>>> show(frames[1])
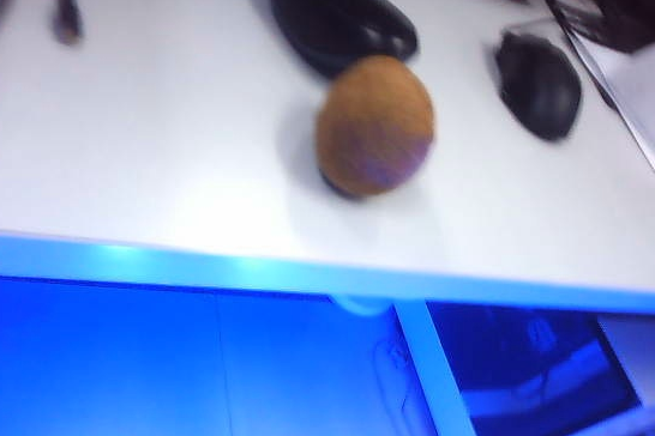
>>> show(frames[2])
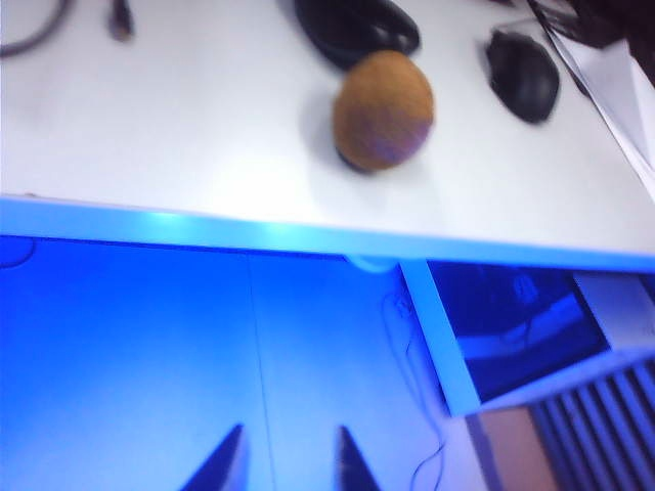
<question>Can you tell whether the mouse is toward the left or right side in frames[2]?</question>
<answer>right</answer>
